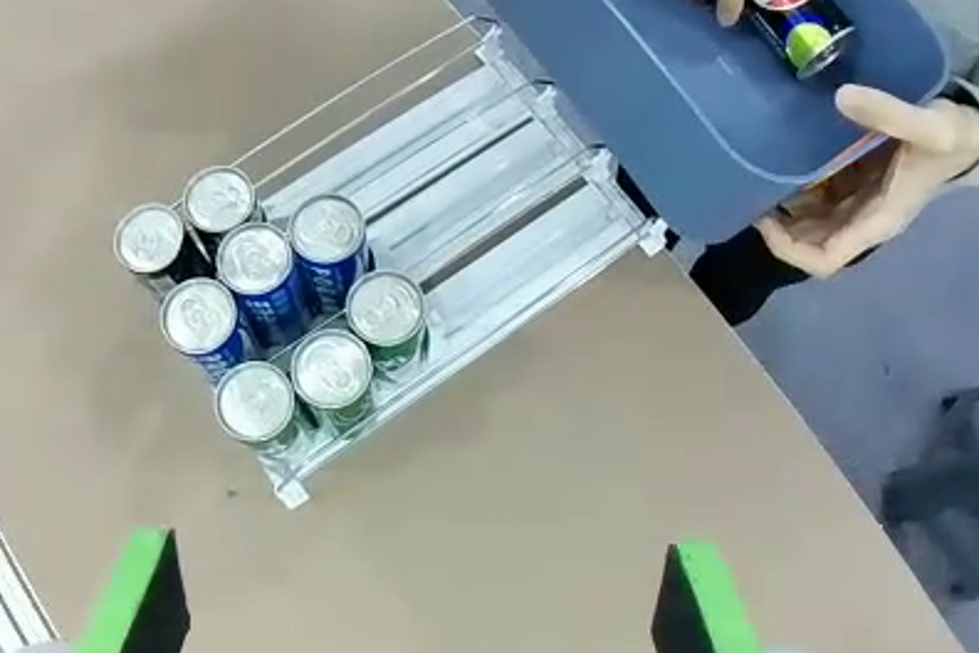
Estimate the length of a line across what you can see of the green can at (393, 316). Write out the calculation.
Real size: about 4.8 cm
Endpoints: (357, 335), (424, 302)
Apparent size = sqrt((424 - 357)^2 + (335 - 302)^2) = 75 px
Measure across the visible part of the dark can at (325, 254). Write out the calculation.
Real size: about 4.6 cm
Endpoints: (300, 262), (366, 244)
Apparent size = sqrt((366 - 300)^2 + (262 - 244)^2) = 68 px
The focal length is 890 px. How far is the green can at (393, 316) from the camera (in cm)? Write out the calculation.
Depth = focal length * real size / apparent size = 890 * 4.8 / 75 = 57.0 cm
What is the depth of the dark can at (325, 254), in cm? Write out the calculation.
Depth = focal length * real size / apparent size = 890 * 4.6 / 68 = 60.2 cm
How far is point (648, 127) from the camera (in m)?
0.475
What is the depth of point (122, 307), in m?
0.728
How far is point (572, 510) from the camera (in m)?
0.672
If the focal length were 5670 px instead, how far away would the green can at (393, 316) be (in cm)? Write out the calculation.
Depth = focal length * real size / apparent size = 5670 * 4.8 / 75 = 362.9 cm
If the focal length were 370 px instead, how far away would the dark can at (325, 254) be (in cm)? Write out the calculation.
Depth = focal length * real size / apparent size = 370 * 4.6 / 68 = 25.0 cm
